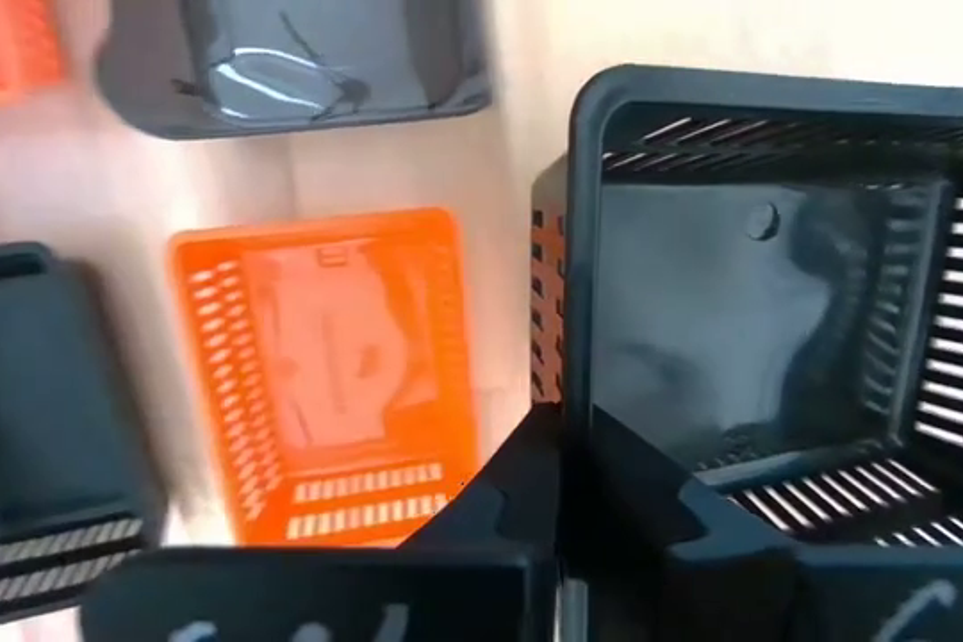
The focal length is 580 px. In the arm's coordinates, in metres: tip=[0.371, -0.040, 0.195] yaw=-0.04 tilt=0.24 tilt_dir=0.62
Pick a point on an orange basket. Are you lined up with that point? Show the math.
Orange basket: pixel (325, 312)
Spot straight below the gripper: (464, 276)
Gap right in the picture ~ -0.070 m
Gap up in the picture ~ -0.016 m
Picture right, in the arm's axes = (cos(yaw), sin(yaw)) = (cos(-0.04), sin(-0.04)) = (0.999, -0.040)
Picture up, in the arm's axes = (-sin(yaw), cos(yaw)) = (0.040, 0.999)
Move = gap right * picture right + gap up * picture up = -0.070 * (0.999, -0.040) + (-0.016) * (0.040, 0.999) = (-0.071, -0.013) m
New position = tip + move = (0.371, -0.040) + (-0.071, -0.013) = (0.300, -0.053) m
Distance to move = sqrt((-0.071)**2 + (-0.013)**2) = 0.072 m
Lined up (within 0.02 m)? 0.072 >= 0.02, so no
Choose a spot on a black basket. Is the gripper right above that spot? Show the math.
Black basket: pixel (54, 491)
Spot straight below the gripper: (464, 276)
Gap right in the picture ~ -0.206 m
Gap up in the picture ~ -0.102 m
Picture right, in the arm's axes = (cos(yaw), sin(yaw)) = (cos(-0.04), sin(-0.04)) = (0.999, -0.040)
Picture up, in the arm's axes = (-sin(yaw), cos(yaw)) = (0.040, 0.999)
Move = gap right * picture right + gap up * picture up = -0.206 * (0.999, -0.040) + (-0.102) * (0.040, 0.999) = (-0.210, -0.094) m
New position = tip + move = (0.371, -0.040) + (-0.210, -0.094) = (0.161, -0.134) m
Distance to move = sqrt((-0.210)**2 + (-0.094)**2) = 0.230 m
Lined up (within 0.02 m)? 0.230 >= 0.02, so no
